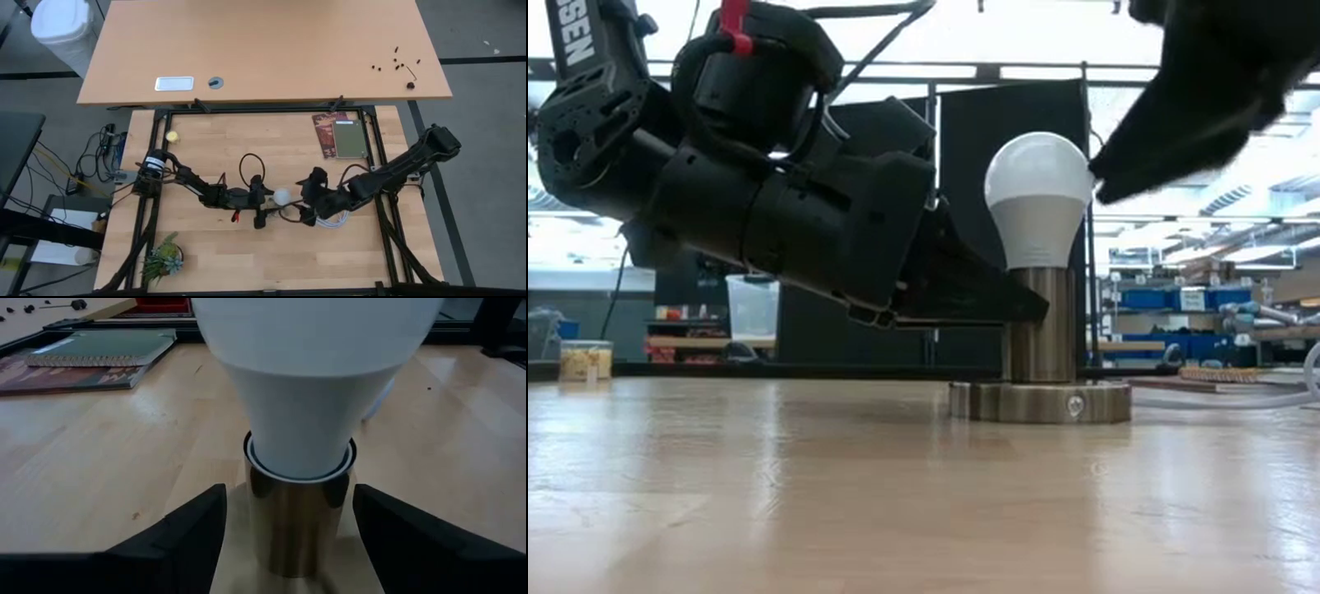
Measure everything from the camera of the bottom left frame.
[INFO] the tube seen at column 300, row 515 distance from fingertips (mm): 10
